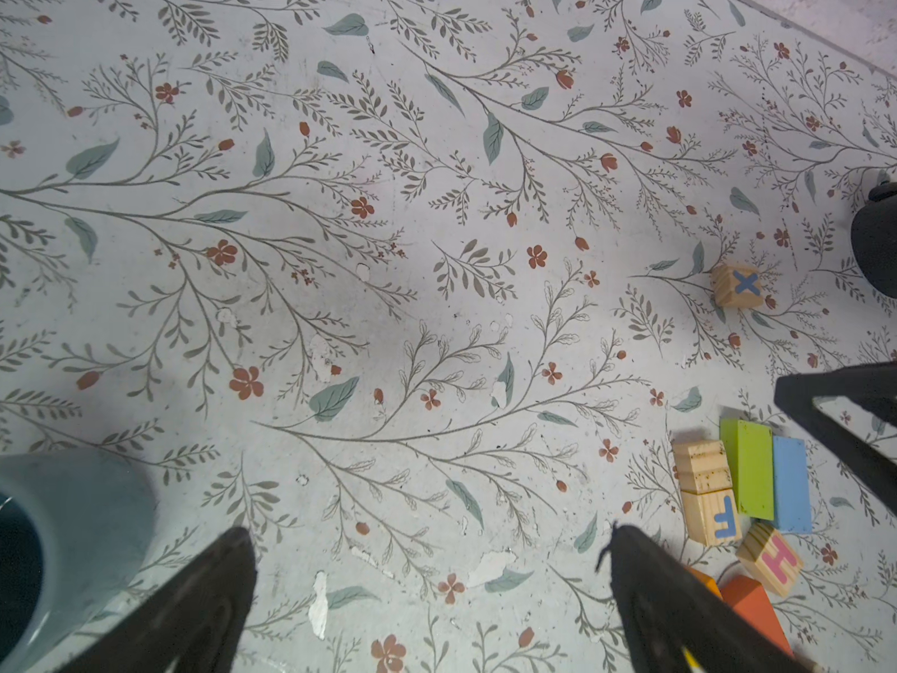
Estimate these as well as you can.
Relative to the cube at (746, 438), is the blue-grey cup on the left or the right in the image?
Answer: left
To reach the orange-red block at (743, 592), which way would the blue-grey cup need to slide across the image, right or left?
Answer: right
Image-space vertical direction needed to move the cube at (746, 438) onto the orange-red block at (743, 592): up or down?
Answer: down
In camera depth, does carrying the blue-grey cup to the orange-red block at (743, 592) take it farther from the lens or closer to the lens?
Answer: farther
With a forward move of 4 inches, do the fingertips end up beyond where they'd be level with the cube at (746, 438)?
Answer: No
